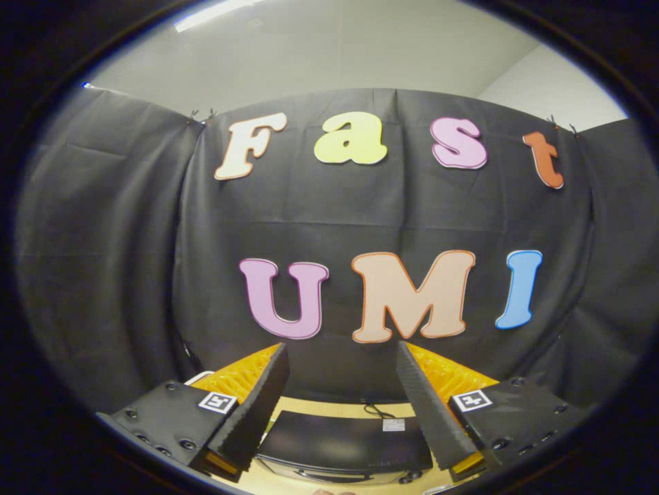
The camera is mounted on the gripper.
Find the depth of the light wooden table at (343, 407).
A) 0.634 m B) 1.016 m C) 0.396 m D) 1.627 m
A
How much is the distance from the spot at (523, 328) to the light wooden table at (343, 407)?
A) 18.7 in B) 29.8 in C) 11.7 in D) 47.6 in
B
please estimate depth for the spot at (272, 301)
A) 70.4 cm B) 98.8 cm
A
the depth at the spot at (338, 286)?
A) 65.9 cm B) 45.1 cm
A
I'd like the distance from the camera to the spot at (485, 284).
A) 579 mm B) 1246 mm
A
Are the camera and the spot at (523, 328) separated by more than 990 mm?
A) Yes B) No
B
